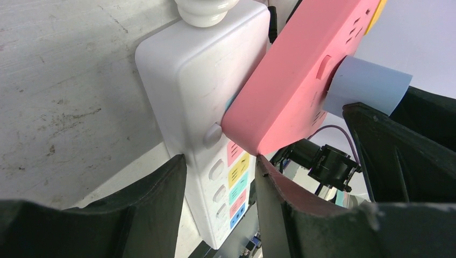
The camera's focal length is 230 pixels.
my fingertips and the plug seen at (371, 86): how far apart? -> 108mm
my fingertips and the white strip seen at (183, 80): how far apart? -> 65mm
